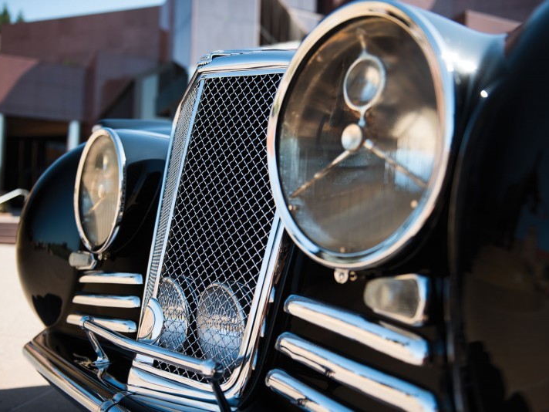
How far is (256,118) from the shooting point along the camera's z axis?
4.81 ft

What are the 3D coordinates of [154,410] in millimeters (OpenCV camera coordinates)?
(-290, 496, 1230)

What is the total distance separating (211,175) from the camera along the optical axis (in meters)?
1.55

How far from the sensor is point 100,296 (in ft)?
5.91

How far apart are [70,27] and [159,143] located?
3186cm

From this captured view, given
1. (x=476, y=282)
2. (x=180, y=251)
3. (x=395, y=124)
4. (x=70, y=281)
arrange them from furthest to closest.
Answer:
(x=70, y=281)
(x=180, y=251)
(x=395, y=124)
(x=476, y=282)

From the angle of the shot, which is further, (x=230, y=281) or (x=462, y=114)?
(x=230, y=281)

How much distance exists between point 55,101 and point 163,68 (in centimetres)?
581

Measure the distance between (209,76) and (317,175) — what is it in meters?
0.73

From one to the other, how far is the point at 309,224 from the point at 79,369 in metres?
1.02

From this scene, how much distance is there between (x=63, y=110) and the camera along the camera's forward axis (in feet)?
84.6

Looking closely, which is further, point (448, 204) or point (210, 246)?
point (210, 246)

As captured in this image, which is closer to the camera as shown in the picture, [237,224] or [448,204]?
[448,204]

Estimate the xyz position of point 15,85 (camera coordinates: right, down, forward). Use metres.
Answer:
(-12.67, -5.89, 24.63)

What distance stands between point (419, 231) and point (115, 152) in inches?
51.7

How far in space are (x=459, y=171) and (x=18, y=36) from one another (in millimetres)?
36156

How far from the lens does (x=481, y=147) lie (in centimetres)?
84

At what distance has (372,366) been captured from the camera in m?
1.01

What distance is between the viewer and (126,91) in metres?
25.6

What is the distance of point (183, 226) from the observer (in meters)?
1.57

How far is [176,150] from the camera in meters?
1.74

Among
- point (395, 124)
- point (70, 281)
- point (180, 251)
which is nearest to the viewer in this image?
point (395, 124)

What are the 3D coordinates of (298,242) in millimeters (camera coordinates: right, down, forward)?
(48, 75, 1047)
